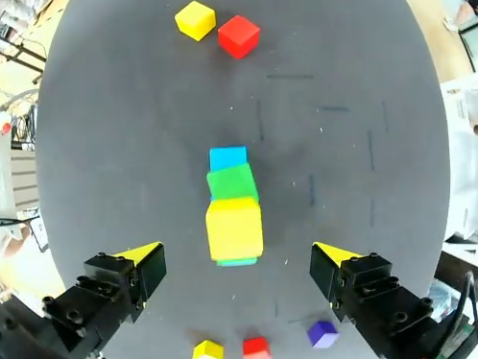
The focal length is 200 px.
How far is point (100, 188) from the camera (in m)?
0.189
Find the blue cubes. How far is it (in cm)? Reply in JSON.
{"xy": [227, 156], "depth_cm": 16.6}
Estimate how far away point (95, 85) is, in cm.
17.9
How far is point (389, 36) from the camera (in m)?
0.191
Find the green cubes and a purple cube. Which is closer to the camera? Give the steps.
Green cubes: pixel (231, 182), depth: about 13.8 cm
Purple cube: pixel (322, 334), depth: about 19.1 cm
Comparison: 13.8 < 19.1
Closer: green cubes
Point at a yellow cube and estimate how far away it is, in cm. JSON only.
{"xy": [234, 227], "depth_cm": 10.9}
